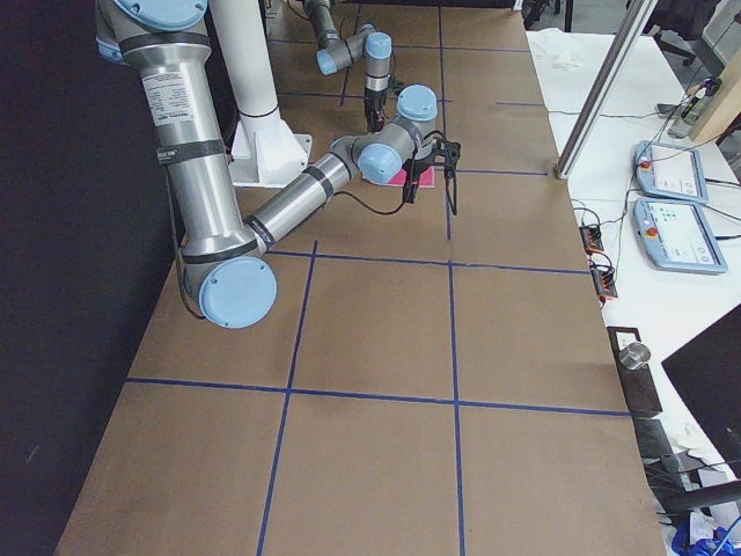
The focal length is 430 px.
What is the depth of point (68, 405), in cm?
97.9
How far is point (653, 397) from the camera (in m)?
1.051
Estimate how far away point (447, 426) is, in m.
0.976
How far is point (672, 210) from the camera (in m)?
1.462
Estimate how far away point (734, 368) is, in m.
0.812
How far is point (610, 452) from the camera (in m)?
0.942
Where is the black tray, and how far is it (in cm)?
(638, 390), 106.1 cm
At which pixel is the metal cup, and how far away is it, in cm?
(636, 355), 109.6 cm
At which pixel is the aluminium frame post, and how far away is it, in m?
(633, 21), 1.023 m
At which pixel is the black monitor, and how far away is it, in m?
(705, 374), 0.890 m
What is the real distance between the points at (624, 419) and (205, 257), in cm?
96.4
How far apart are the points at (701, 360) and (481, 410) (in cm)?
46.8
